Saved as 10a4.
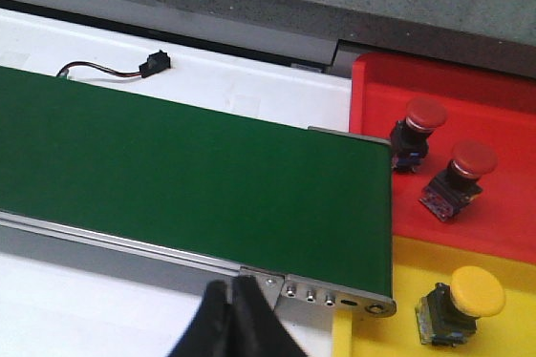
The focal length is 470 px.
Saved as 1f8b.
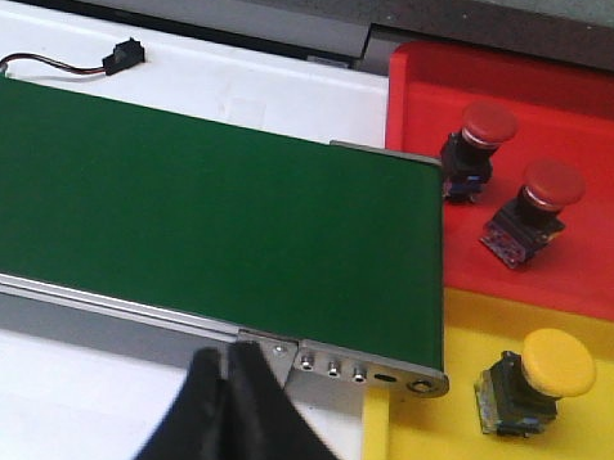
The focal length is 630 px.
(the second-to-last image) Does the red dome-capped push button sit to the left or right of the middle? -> right
